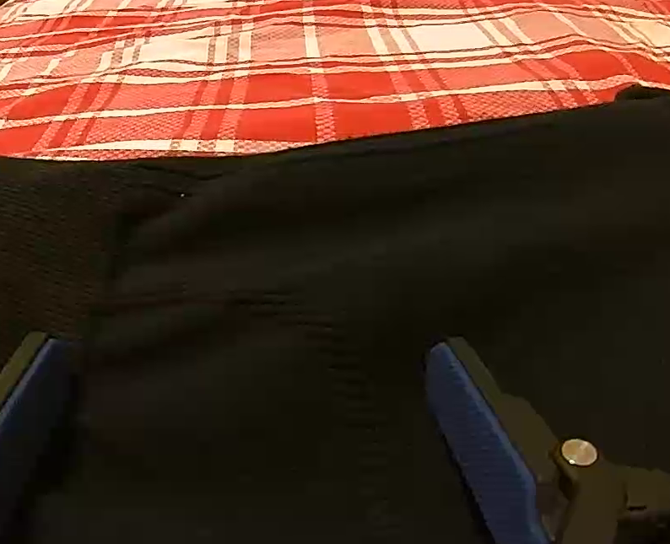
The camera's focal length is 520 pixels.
- Point (503, 90) is how far from the camera? I need it in centimeters. Number only.
= 22
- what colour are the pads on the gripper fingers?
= The pads are blue.
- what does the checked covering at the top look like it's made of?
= It looks like woven fabric.
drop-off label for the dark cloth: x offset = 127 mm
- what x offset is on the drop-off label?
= The x offset is 127 mm.
- Camera-to-point (651, 276) range? I need it in centimeters. Number only.
= 13
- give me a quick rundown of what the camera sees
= A large piece of black cloth, possibly a garment, fills most of the view. Behind it is a red and white plaid fabric, and the gripper's two fingers show at the lower left and lower right.
